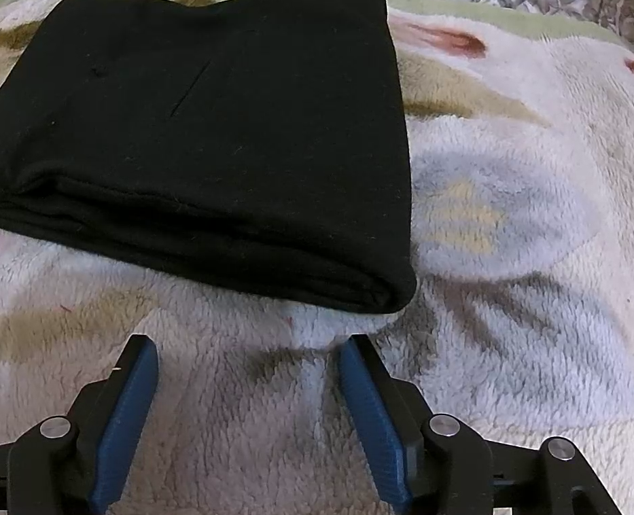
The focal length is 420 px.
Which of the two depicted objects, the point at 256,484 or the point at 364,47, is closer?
the point at 256,484

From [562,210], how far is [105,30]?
0.821ft

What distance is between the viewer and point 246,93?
0.159 meters

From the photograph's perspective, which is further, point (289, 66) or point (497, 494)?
point (289, 66)

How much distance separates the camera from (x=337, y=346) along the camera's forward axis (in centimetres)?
12.7

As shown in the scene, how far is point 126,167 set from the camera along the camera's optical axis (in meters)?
0.120

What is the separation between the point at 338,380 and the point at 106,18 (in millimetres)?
228

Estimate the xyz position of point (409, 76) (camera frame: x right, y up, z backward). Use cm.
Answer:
(5.1, 9.3, -20.1)

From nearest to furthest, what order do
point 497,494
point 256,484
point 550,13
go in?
point 497,494 < point 256,484 < point 550,13

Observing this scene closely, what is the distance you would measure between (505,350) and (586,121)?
0.166 meters

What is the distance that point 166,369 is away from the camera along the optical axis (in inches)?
4.56

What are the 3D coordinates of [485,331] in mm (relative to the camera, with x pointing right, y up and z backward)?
(56, -24, -129)

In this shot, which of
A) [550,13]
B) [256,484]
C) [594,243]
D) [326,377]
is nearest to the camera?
[256,484]

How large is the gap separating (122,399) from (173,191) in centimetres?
5.9

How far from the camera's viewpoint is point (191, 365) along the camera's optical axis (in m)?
0.118

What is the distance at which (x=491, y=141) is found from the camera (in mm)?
178

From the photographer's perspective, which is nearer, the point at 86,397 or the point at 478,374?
the point at 86,397

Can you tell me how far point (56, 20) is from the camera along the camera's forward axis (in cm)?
18.2

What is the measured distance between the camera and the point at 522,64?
237mm

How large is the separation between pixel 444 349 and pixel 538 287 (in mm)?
47

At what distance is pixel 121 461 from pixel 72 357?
0.055 m

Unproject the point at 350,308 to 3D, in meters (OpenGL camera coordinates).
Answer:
(0.011, -0.016, -0.130)

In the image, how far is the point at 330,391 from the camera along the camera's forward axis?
11.7 centimetres
